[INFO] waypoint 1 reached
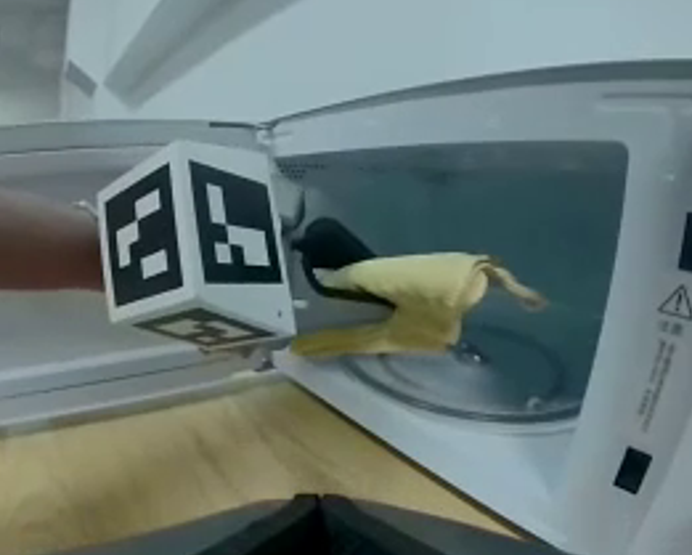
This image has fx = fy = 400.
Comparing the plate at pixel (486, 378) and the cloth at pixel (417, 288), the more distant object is the plate.
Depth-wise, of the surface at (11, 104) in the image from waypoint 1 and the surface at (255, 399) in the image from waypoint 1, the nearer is the surface at (255, 399) in the image from waypoint 1.
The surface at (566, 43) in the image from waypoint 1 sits 41 cm from the camera.
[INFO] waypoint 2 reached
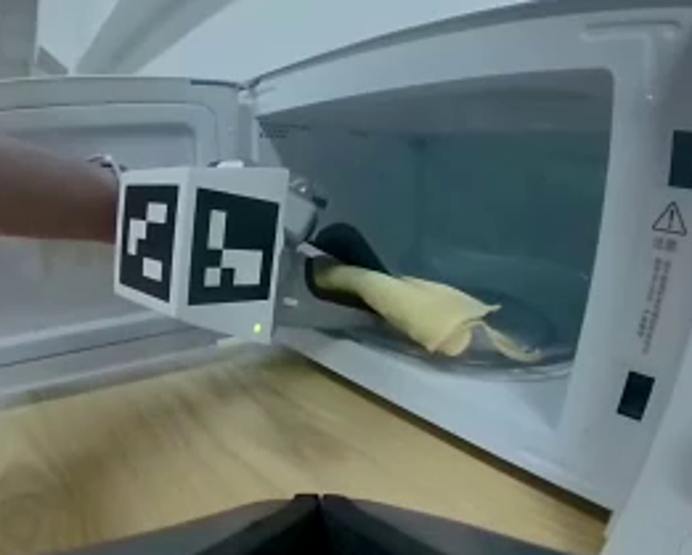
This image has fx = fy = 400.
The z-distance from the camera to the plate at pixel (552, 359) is 27 cm.
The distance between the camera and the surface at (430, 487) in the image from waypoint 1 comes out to 25 cm.
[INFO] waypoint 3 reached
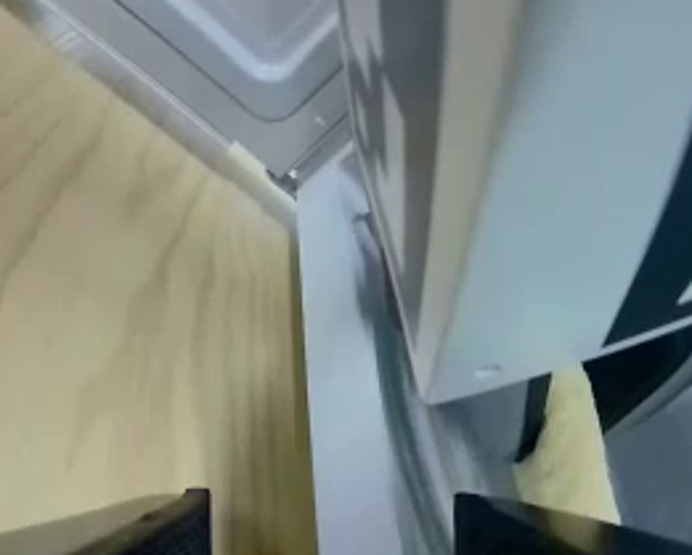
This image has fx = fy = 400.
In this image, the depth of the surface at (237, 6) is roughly 18 cm.
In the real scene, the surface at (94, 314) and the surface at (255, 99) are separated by 14 cm, point to point.
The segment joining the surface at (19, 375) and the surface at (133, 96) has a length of 16 cm.
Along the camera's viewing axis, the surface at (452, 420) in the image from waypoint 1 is 26 cm out.
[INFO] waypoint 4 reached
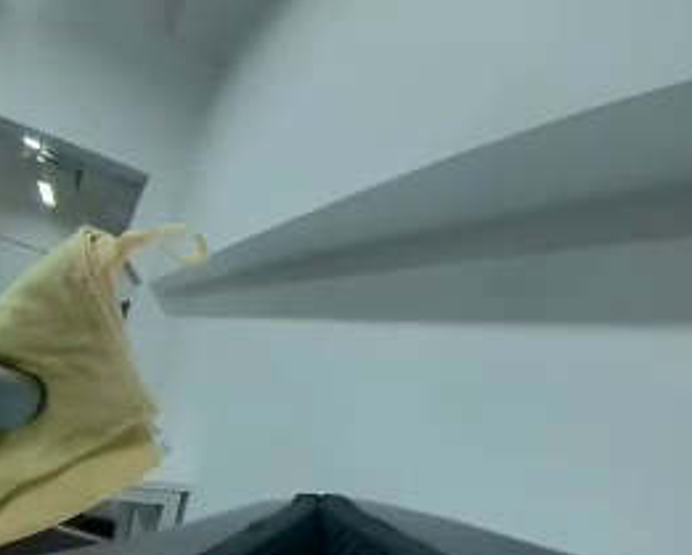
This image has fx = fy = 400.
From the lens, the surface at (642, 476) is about 31 cm away.
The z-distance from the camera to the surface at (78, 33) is 194 cm.
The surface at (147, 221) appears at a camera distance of 220 cm.
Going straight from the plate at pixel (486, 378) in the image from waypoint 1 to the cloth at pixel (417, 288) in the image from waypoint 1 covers 13 cm.
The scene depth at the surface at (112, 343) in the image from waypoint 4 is 17 cm.
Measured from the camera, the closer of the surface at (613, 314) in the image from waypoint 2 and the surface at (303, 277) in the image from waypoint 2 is the surface at (613, 314) in the image from waypoint 2.
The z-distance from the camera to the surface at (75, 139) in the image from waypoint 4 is 196 cm.
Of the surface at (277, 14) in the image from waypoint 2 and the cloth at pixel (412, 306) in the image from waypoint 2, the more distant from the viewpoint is the surface at (277, 14) in the image from waypoint 2.
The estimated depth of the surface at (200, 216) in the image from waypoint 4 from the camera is 144 cm.
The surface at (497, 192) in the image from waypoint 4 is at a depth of 50 cm.
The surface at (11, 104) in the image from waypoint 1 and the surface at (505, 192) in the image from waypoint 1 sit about 403 cm from each other.
